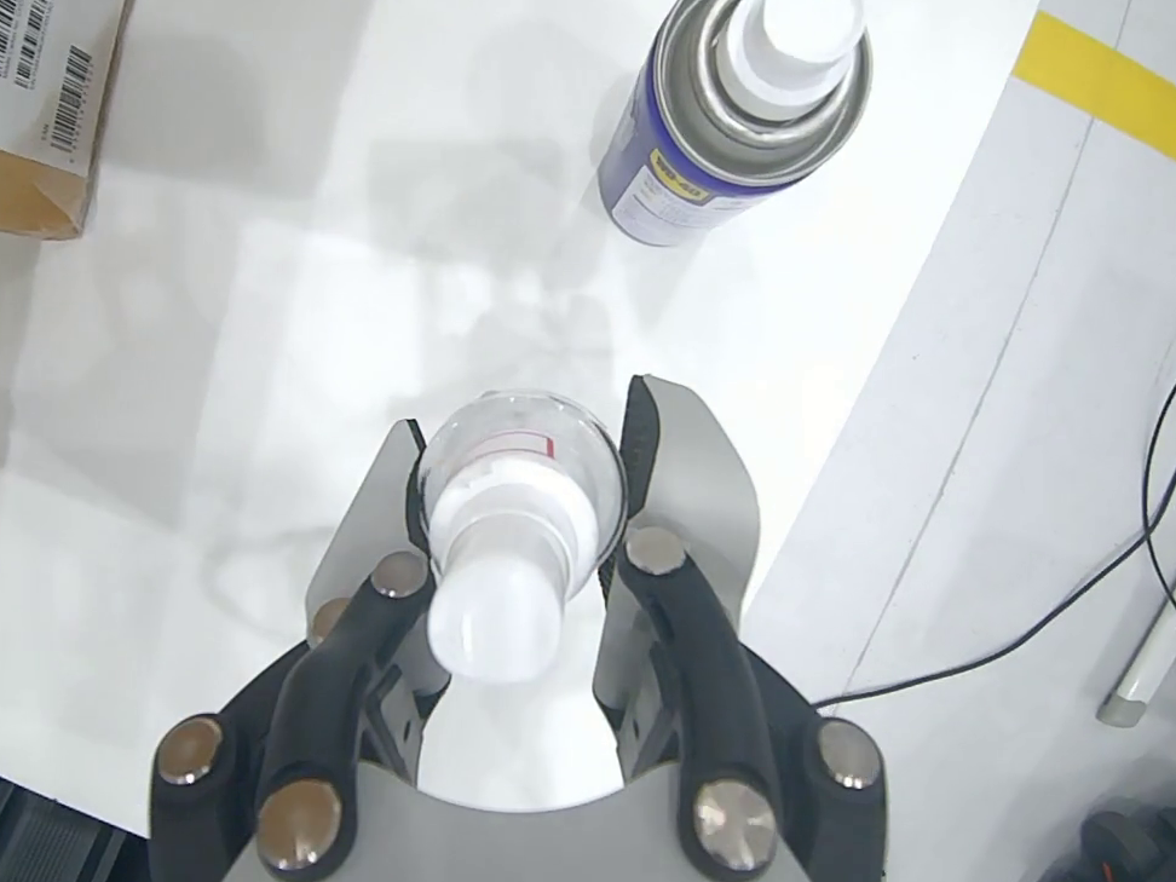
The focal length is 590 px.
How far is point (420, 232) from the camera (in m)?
0.21
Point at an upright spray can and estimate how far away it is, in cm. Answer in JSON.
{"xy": [738, 111], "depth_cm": 11.0}
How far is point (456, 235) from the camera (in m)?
0.21
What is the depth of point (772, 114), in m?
0.11
